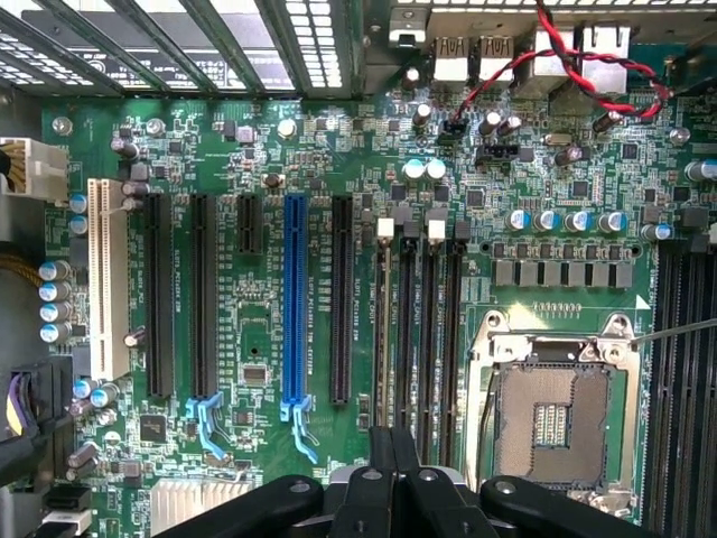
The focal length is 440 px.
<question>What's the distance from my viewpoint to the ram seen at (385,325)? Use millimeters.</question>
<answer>Its depth is about 197 mm.</answer>
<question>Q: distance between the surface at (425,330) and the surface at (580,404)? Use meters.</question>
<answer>I'd say 0.079 m.</answer>
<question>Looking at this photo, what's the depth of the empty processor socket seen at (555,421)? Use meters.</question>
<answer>Its depth is about 0.199 m.</answer>
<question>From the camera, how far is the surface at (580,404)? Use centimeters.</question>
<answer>Estimated at 19.8 cm.</answer>
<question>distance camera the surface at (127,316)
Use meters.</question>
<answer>About 0.198 m from the camera.</answer>
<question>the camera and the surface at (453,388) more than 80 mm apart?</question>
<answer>Yep.</answer>
